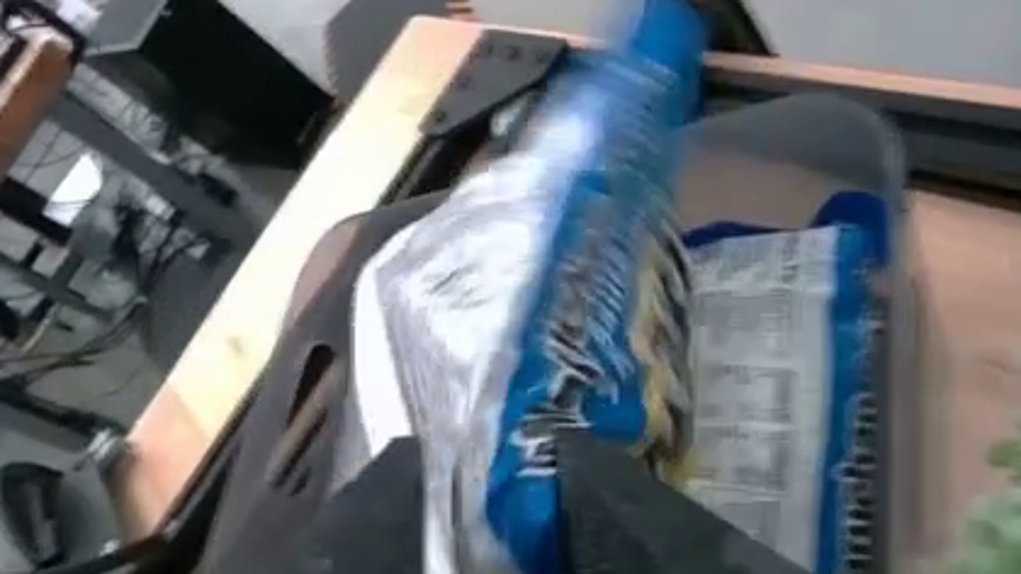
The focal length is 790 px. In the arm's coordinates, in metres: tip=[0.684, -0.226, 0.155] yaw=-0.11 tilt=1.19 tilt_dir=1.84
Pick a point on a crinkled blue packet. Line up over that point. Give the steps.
Crinkled blue packet: at (570, 361)
Where the gripper would land: (484, 470)
Error right in the image ≈ 0.015 m
Error up in the image ≈ 0.013 m
Image right, in the arm's axes = (cos(yaw), sin(yaw)) = (cos(-0.11), sin(-0.11)) = (0.994, -0.110)
Image up, in the arm's axes = (-sin(yaw), cos(yaw)) = (0.110, 0.994)
Move = error right × image right + error up × image up = 0.015 × (0.994, -0.110) + 0.013 × (0.110, 0.994) = (0.016, 0.011) m
Target = tip + move = (0.684, -0.226) + (0.016, 0.011) = (0.700, -0.215) m
Length of the move = √(0.016² + 0.011²) = 0.019 m
Lined up already (within 0.02 m)? 0.019 < 0.02, so yes
